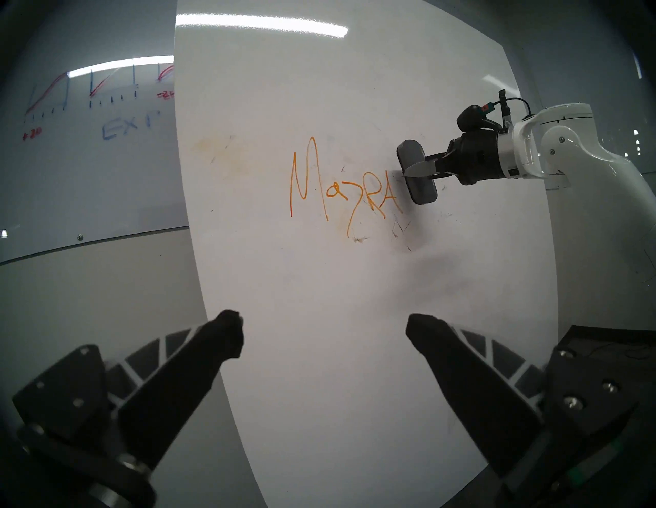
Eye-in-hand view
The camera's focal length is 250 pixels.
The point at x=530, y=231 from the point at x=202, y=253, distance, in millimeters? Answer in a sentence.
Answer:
The vector from the point at x=530, y=231 to the point at x=202, y=253 has a length of 948 millimeters.
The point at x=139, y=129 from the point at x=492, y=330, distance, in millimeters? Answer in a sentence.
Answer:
The vector from the point at x=139, y=129 to the point at x=492, y=330 has a length of 1045 millimeters.
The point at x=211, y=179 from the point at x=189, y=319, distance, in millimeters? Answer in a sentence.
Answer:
The vector from the point at x=211, y=179 to the point at x=189, y=319 has a length of 384 millimeters.
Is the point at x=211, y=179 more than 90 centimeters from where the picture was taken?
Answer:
no
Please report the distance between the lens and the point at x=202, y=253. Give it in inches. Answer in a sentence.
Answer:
From the lens, the point at x=202, y=253 is about 13.2 inches away.
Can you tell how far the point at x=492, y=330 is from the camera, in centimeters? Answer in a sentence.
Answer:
The distance from the camera to the point at x=492, y=330 is 62.7 centimeters.
